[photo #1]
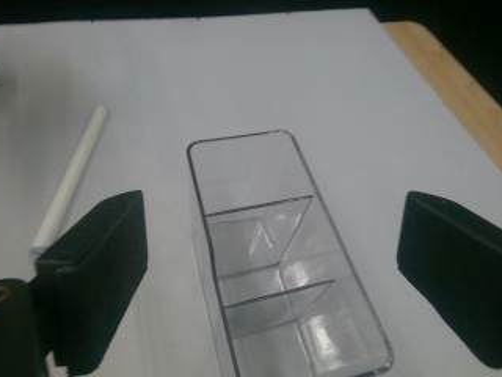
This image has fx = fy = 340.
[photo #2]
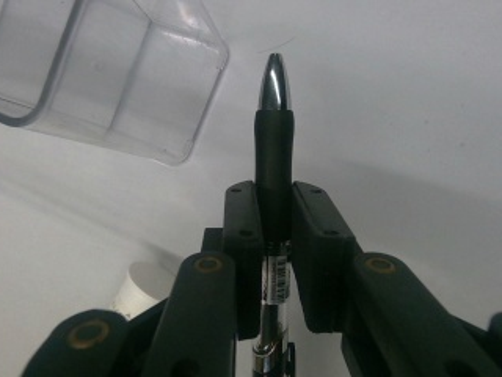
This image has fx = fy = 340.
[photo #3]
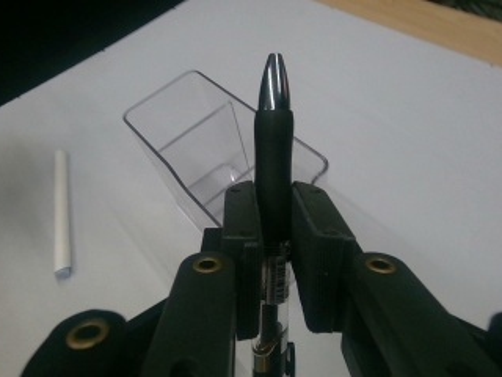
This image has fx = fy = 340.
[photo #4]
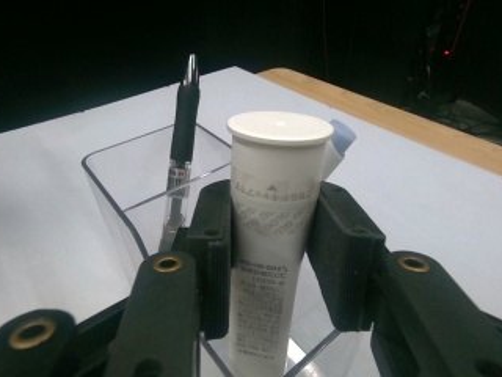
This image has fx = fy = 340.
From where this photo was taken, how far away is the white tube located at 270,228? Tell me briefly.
Estimated at 3.5 inches.
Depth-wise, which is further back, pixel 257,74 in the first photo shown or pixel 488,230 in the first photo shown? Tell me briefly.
That would be pixel 257,74 in the first photo shown.
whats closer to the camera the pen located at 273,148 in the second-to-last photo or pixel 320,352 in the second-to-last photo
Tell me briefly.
Closer: the pen located at 273,148 in the second-to-last photo
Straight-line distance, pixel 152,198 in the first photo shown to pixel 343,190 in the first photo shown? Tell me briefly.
It's about 6.6 inches.
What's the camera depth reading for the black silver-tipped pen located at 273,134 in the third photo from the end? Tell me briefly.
That's 3.2 inches.
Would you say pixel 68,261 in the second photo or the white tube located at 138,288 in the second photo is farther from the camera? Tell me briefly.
Pixel 68,261 in the second photo sits farther back.
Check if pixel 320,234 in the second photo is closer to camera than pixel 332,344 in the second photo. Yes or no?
Yes
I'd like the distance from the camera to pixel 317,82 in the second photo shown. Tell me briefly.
It's 5.7 inches away.
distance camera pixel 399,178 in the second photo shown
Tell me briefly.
I'd say 5.5 inches.
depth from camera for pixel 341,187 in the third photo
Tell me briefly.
Approximately 11.2 inches.
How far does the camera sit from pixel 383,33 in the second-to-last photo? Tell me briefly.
Its depth is about 15.5 inches.
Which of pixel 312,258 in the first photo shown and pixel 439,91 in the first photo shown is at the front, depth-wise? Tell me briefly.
Pixel 312,258 in the first photo shown is closest.
